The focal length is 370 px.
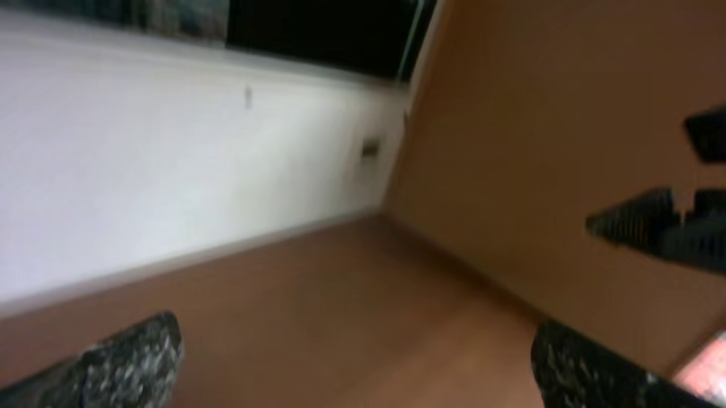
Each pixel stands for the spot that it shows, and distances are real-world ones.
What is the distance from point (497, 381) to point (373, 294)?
0.29 meters

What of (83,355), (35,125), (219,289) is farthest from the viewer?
(219,289)

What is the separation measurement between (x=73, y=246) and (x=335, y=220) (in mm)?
611

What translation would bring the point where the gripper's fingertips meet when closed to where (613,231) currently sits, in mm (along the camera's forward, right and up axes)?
(230, 223, 9)

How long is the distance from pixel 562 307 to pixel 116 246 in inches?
39.13

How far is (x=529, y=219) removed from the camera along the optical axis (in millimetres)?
948

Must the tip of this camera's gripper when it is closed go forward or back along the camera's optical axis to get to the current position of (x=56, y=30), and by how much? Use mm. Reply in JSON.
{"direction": "forward", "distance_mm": 340}

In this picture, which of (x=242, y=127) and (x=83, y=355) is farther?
(x=242, y=127)

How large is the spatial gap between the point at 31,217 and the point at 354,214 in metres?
0.76

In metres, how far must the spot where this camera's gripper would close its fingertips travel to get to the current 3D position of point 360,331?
0.63

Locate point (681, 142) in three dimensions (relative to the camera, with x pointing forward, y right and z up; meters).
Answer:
(0.725, 0.632, 0.124)

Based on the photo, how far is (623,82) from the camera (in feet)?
2.54

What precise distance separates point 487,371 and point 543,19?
0.79 meters

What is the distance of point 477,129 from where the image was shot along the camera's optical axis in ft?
3.28

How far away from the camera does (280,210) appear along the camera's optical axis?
0.89 meters

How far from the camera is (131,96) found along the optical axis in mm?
526

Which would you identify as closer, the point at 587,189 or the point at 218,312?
the point at 218,312

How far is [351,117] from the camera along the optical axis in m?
0.91

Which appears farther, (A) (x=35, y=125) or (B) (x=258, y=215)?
(B) (x=258, y=215)

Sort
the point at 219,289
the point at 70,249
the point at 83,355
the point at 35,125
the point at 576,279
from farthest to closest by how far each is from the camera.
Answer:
the point at 576,279 > the point at 219,289 > the point at 70,249 > the point at 35,125 > the point at 83,355

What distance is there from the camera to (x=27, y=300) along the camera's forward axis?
539mm

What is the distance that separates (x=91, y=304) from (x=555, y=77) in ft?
3.36

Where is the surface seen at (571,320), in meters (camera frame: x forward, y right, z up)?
(0.921, 0.522, -0.292)

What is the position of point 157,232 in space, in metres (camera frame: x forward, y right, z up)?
(0.664, -0.375, -0.051)

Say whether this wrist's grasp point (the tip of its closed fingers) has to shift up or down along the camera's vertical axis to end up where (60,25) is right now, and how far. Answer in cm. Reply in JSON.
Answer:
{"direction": "up", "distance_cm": 24.9}

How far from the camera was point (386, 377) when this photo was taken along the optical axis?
2.020 feet

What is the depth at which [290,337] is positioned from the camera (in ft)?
2.07
